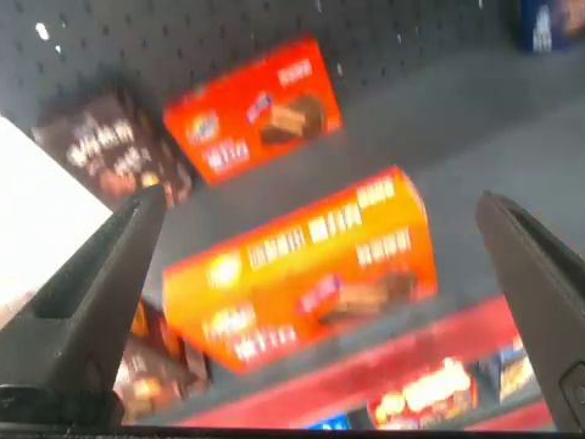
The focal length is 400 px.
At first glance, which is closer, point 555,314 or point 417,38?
point 555,314

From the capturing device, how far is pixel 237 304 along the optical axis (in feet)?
0.736

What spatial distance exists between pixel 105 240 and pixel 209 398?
0.784ft

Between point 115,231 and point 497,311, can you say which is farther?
point 497,311

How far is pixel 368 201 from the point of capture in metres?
0.224

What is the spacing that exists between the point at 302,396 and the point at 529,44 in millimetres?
417

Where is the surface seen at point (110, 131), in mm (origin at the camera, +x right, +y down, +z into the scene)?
(-165, -80, 364)

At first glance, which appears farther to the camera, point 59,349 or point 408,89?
point 408,89

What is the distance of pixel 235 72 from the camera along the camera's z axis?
0.408 meters

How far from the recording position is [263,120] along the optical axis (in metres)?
0.415

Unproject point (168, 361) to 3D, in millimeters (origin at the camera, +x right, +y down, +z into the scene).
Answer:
(-80, 92, 258)

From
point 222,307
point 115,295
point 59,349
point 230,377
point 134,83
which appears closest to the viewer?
point 59,349

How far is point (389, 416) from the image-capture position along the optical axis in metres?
0.552

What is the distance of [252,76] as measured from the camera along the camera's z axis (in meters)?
0.381

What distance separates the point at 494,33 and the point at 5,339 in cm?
54.1

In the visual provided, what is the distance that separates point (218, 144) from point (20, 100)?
0.184 m

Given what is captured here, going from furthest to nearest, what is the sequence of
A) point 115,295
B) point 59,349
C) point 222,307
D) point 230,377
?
1. point 230,377
2. point 222,307
3. point 115,295
4. point 59,349

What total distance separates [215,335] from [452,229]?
0.202 m

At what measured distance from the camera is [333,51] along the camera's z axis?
431 millimetres

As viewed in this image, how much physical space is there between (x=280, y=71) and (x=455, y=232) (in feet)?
0.711

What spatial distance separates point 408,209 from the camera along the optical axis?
0.214 m

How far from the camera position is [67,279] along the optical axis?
87 mm

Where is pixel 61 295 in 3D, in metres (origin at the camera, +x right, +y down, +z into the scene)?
(-0.049, 0.016, 0.084)
